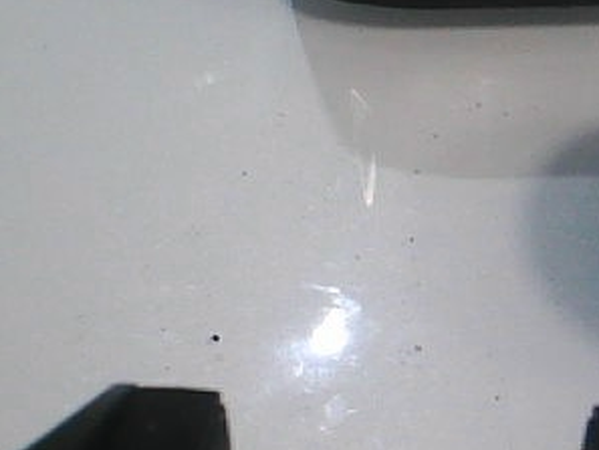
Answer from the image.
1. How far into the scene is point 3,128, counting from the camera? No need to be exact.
It's roughly 47 centimeters from the lens.
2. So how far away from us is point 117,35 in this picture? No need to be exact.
The camera is 50 centimeters from point 117,35.
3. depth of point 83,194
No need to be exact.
Point 83,194 sits about 44 centimeters away.
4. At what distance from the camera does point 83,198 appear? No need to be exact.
Its depth is about 44 centimeters.
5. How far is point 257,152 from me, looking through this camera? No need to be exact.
Close to 45 centimeters.
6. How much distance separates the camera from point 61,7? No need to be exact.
It's 52 centimeters away.
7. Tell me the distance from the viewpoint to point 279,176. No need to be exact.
The depth is 44 centimeters.
